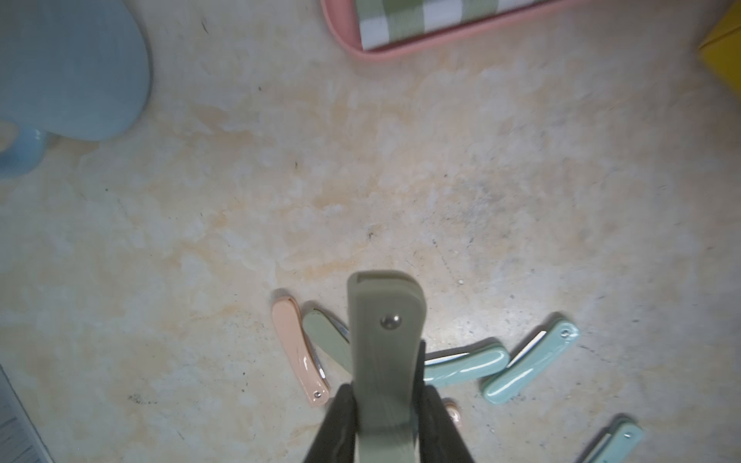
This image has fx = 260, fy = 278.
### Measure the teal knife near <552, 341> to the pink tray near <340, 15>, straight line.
About 28.1 cm, straight-line.

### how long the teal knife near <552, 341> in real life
I'd guess 9.4 cm.

